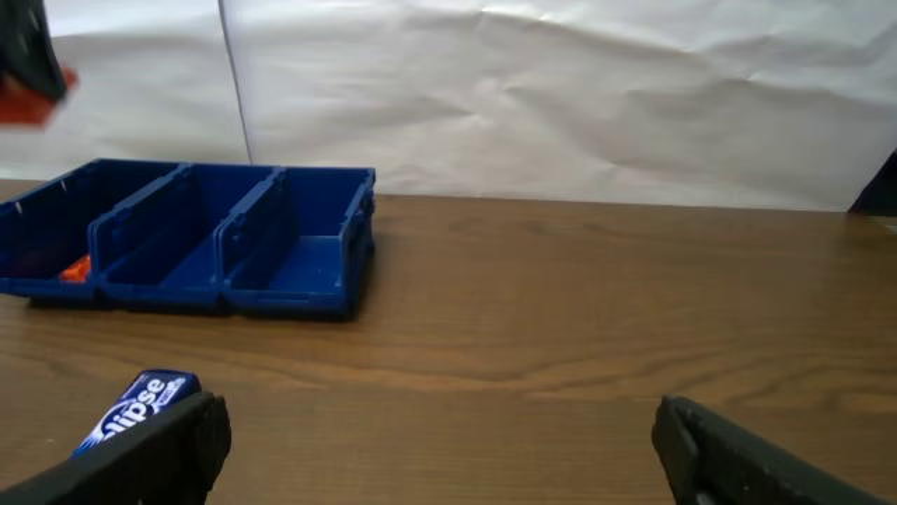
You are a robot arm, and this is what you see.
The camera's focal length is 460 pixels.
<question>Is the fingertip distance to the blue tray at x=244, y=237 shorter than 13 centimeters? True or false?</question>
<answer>false</answer>
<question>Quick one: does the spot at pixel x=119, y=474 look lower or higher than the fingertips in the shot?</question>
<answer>lower</answer>
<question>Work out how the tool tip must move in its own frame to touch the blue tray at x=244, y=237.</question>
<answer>left by 17.2 centimeters, down by 9.2 centimeters, forward by 26.4 centimeters</answer>
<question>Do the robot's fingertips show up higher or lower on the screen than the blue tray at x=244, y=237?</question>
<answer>lower</answer>
